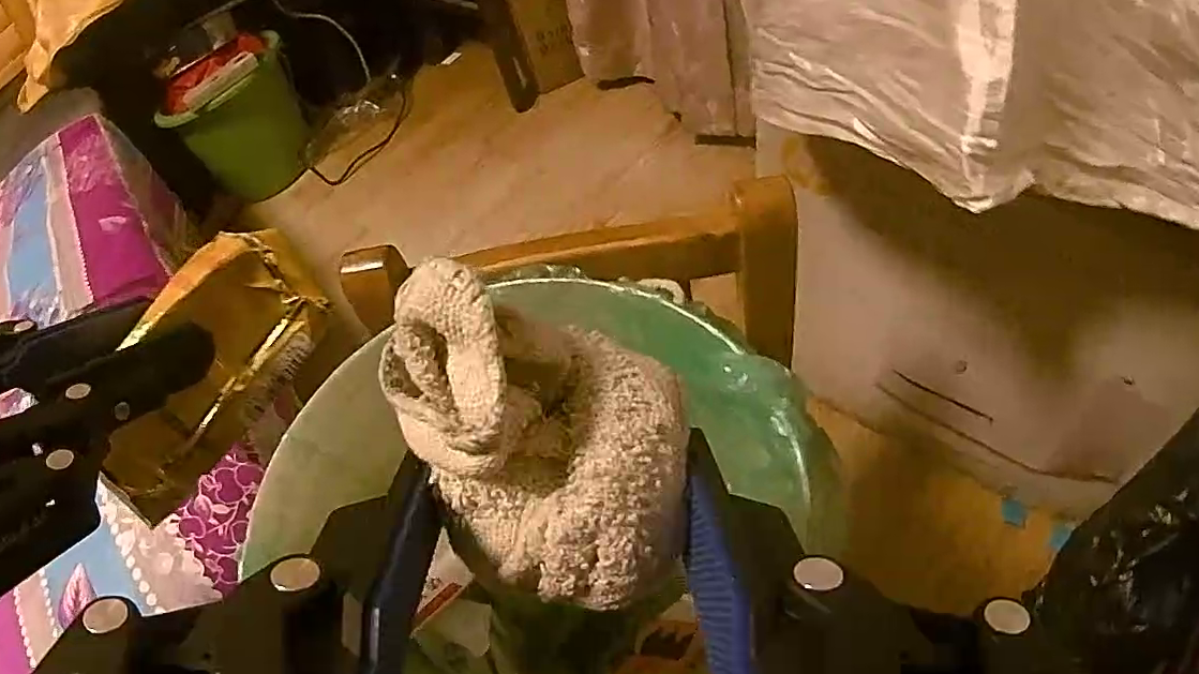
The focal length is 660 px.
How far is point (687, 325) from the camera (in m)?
0.290
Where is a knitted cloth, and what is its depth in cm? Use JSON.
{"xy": [549, 437], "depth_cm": 10.9}
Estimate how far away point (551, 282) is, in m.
0.321
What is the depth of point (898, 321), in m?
0.599
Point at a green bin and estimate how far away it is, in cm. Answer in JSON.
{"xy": [251, 132], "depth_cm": 132.7}
